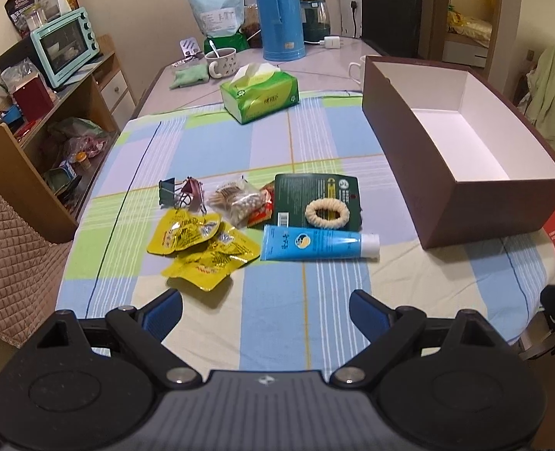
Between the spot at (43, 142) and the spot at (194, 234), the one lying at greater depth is the spot at (43, 142).
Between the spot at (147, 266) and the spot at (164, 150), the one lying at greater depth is the spot at (164, 150).
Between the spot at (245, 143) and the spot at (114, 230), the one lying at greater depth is the spot at (245, 143).
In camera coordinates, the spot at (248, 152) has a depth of 0.474 m.
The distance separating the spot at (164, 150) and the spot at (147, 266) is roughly 0.259 m.
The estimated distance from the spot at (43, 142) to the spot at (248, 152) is 1.251 m.
